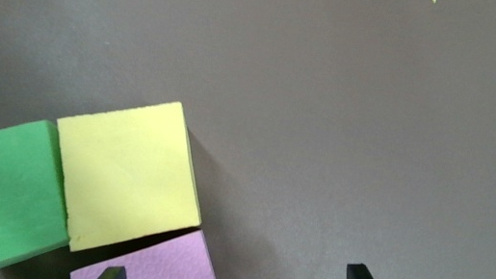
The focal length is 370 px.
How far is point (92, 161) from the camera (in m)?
0.18
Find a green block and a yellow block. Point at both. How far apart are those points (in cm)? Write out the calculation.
Green block: at (8, 205), depth ~ 16.8 cm
Yellow block: at (128, 171), depth ~ 17.9 cm
Gap in the image plane ~ 5.3 cm
Depth gap = 17.9 - 16.8 = 1.1 cm
Total distance = sqrt(gap in the image plane**2 + depth gap**2) = sqrt(5.3**2 + 1.1**2) = 5.4 cm
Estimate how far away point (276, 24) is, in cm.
27.1
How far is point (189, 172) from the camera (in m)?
0.18
